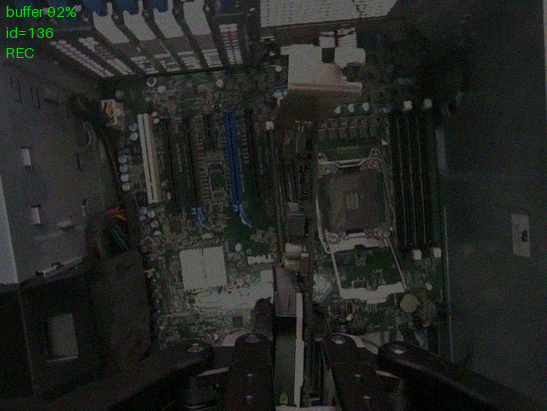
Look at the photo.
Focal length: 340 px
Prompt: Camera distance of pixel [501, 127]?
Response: Roughly 24.2 cm.

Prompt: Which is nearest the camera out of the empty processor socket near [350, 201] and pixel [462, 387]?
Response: Pixel [462, 387].

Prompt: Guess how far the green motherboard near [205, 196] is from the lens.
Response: Roughly 33.9 cm.

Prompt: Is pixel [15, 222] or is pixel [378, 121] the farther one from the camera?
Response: Pixel [378, 121].

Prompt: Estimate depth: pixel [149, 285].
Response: Roughly 34.6 cm.

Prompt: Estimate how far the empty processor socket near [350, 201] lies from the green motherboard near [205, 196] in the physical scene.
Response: Roughly 14.7 cm.

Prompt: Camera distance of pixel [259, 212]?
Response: Roughly 34.2 cm.

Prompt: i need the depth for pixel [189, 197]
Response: Roughly 33.9 cm.

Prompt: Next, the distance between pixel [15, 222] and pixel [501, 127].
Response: Roughly 33.2 cm.

